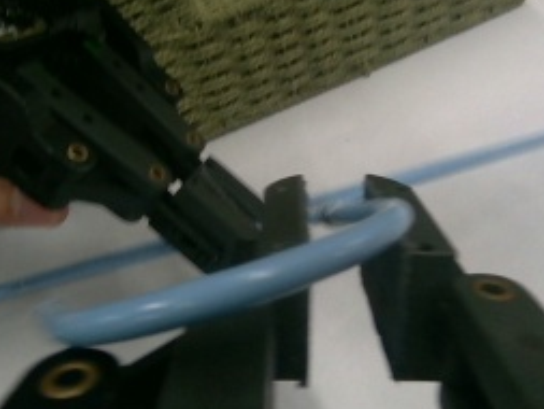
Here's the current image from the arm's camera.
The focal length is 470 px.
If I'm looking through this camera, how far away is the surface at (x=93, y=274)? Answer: That's 244mm.
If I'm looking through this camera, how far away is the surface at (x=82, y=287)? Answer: That's 240mm.
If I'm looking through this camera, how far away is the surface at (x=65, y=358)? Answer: That's 63mm.
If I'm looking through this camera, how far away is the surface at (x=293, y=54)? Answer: That's 278mm.
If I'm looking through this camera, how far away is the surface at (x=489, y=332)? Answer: That's 61mm.
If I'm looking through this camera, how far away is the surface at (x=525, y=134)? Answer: That's 244mm.
